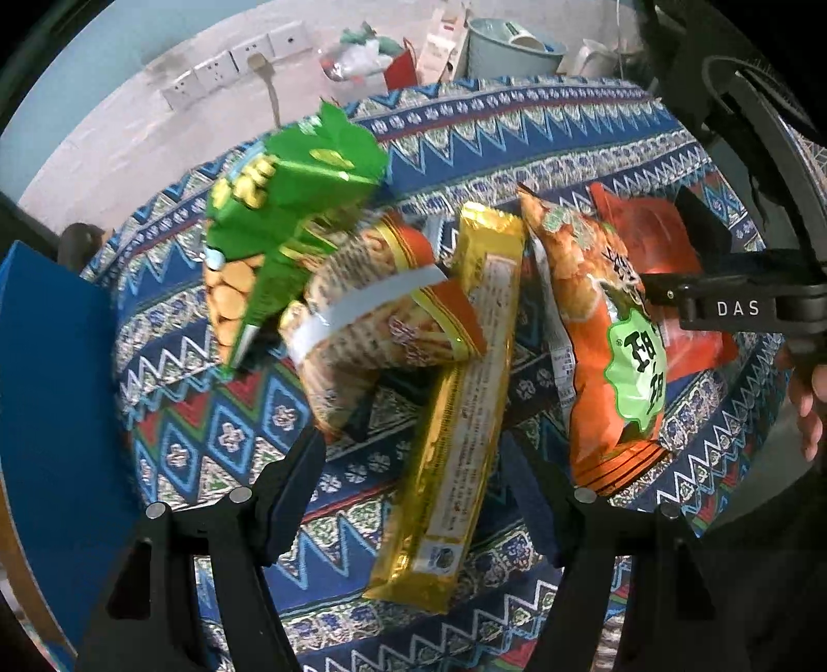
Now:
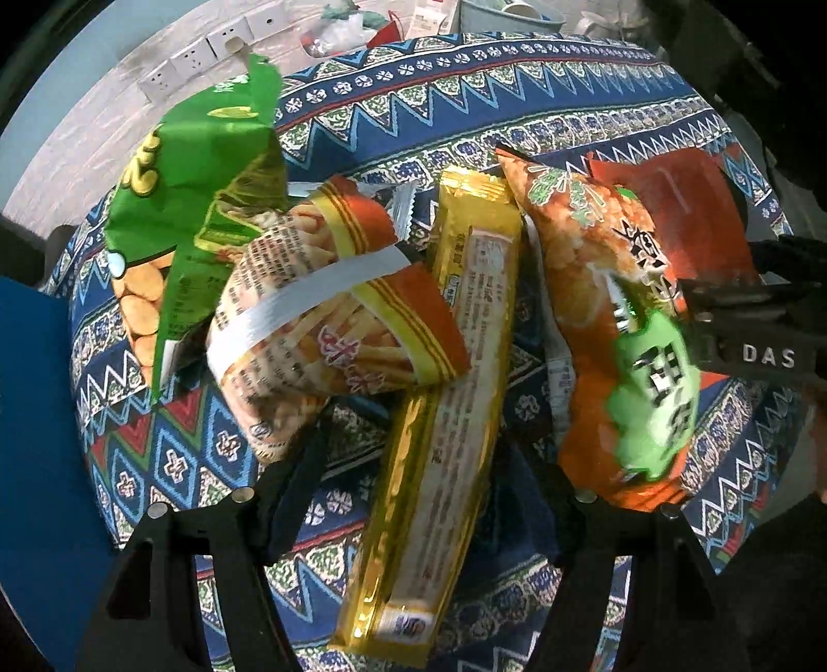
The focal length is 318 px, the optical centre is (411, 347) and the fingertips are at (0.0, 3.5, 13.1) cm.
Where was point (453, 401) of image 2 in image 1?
[475, 373]
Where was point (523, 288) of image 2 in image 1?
[523, 299]
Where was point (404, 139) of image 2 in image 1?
[430, 176]
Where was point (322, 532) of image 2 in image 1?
[364, 489]
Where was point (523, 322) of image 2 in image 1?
[522, 325]
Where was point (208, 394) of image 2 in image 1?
[268, 375]
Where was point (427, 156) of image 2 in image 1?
[449, 192]
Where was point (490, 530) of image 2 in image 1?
[500, 487]
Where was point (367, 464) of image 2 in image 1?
[403, 432]
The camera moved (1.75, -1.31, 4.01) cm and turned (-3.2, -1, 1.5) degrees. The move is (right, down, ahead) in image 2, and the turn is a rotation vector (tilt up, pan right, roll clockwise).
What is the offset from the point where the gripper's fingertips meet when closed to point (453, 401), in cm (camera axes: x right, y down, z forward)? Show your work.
Match in image 1: (475, 373)
Lens distortion: small
Without the rotation = (475, 373) rotated by (3.2, 1, -1.5) degrees = (481, 353)
Parallax in y = 353 - 401 = -48 px
Pixels from centre = 353 - 347 = 6 px
Depth = (focal length * move down - pixels from centre * move ahead) / parallax = (318 * (-1.31) - 6 * 4.01) / (-48) = (-416.58 - 24.06) / (-48) = -440.64 / (-48) = 9.2 cm
Right of the camera = (x - centre x) * depth / focal length = (453 - 411) * 9.2 / 318 = 1.2 cm
Down from the camera = (y - centre y) * depth / focal length = (401 - 347) * 9.2 / 318 = 1.6 cm
Offset = (right, down, depth) - fingertips = (1.2, 1.6, 9.2) - (0.0, 3.5, 13.1) = (1.2, -1.9, -3.9) cm
Is that point where the fingertips would close? no
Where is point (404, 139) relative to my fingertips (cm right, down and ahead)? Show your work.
Match in image 1: (430, 176)
Lens distortion: too large to triangulate
Estimated depth ~ 15.0 cm
Right of the camera ~ -0.4 cm
Down from the camera ~ -11.6 cm
Offset = (right, down, depth) - fingertips = (-0.4, -11.6, 15.0) - (0.0, 3.5, 13.1) = (-0.4, -15.1, 1.9) cm
Is that point where the fingertips would close? no
